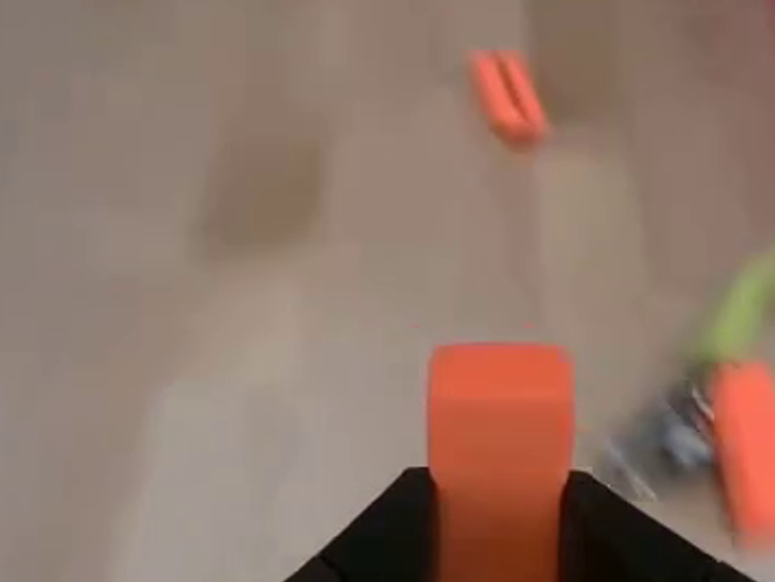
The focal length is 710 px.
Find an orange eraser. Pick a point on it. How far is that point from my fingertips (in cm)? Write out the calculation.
Where the fingertips would meet: pixel (490, 502), depth ≈ 11.0 cm
Orange eraser: pixel (754, 459), depth ≈ 23.4 cm
Ahead = object depth - fingertip depth = 23.4 - 11.0 = 12.4 cm
Right of the fingertips ≈ 10.0 cm
Down from the fingertips ≈ 0.8 cm
Straight-line distance = √(ahead² + right² + down²) = √(12.4² + 10.0² + 0.8²) = 15.9 cm
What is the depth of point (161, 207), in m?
0.292
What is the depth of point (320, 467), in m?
0.239
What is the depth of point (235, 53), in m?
0.346
